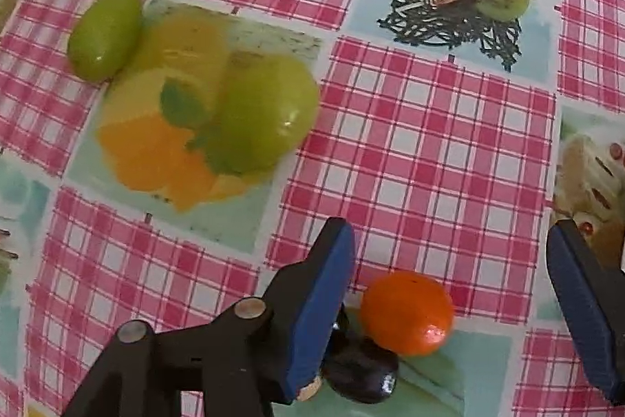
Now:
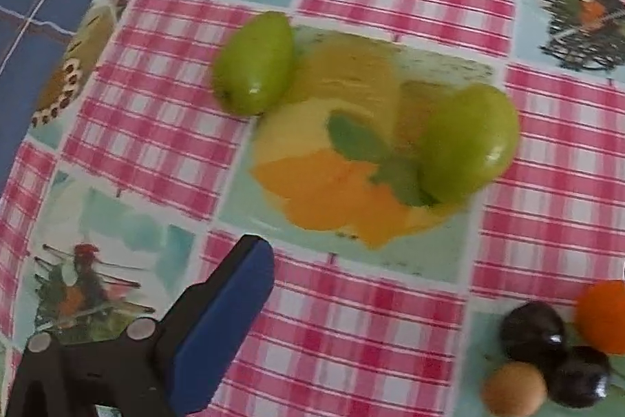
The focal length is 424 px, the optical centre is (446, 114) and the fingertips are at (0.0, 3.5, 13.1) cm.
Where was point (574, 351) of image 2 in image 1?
[357, 342]
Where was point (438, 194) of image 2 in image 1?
[234, 162]
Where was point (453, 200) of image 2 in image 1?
[254, 170]
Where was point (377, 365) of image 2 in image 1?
[177, 324]
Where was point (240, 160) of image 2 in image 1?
[89, 123]
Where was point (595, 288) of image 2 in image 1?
[390, 277]
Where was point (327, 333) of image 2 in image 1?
[139, 288]
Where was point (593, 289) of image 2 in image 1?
[389, 277]
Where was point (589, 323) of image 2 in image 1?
[372, 314]
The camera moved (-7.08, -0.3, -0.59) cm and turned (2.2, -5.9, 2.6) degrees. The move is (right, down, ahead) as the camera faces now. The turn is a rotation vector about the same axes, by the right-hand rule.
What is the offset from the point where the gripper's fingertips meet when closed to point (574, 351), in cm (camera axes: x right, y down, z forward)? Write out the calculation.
Match in image 1: (357, 342)
Lens distortion: too large to triangulate
Depth ≈ 15.2 cm
Right of the camera ≈ 5.3 cm
Down from the camera ≈ 9.9 cm
From the fingertips = (right, down, depth) - fingertips = (5.3, 9.9, 15.2) - (0.0, 3.5, 13.1) = (5.3, 6.4, 2.1) cm
Between the fingers? no
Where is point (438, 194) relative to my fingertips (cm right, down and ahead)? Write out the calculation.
Match in image 1: (234, 162)
Lens distortion: too large to triangulate
Depth ≈ 18.3 cm
Right of the camera = (x - centre x) · depth / focal length = (438 - 446) · 18.3 / 424 = -0.3 cm
Down from the camera = (y - centre y) · depth / focal length = (194 - 114) · 18.3 / 424 = 3.5 cm
From the fingertips = (right, down, depth) - fingertips = (-0.3, 3.5, 18.3) - (0.0, 3.5, 13.1) = (-0.3, 0.0, 5.2) cm
Between the fingers? no
